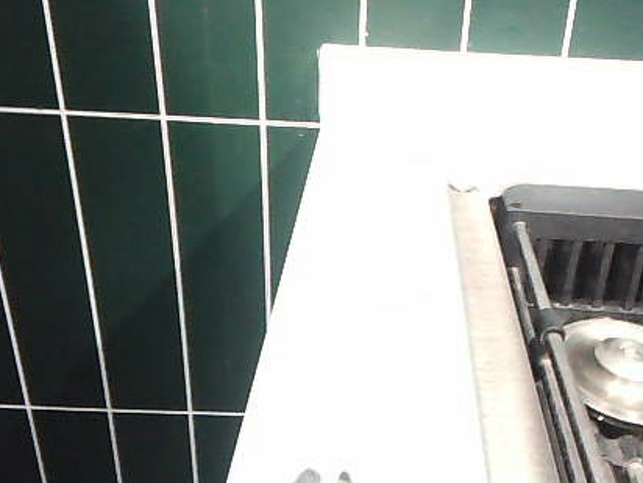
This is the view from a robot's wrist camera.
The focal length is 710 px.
Query: How far does the round steel drain cover at pixel column 637, row 371 lie from the point of view of this shot? I need it in inches.
Result: 14
Query: Is the spot at pixel column 464, row 443 in excess of 6in from the lens?
Result: Yes
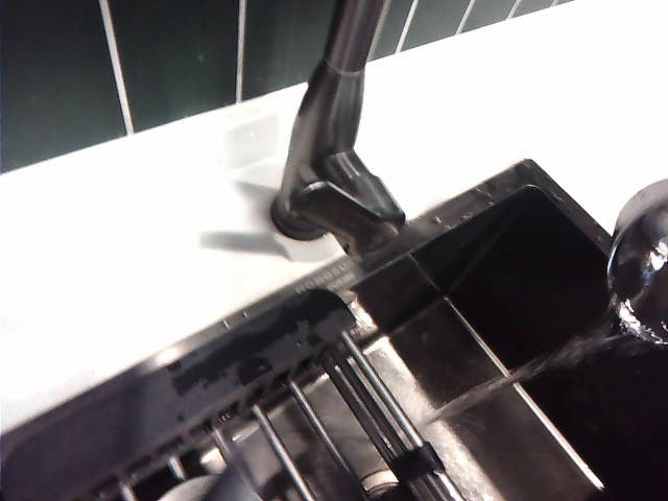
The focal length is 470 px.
Query: How far does the stream at pixel column 521, row 371 lie from the point of view of this shot? I need it in inches.
Result: 21
Query: Is the spot at pixel column 330, row 324 in excess of 7in from the lens?
Result: Yes
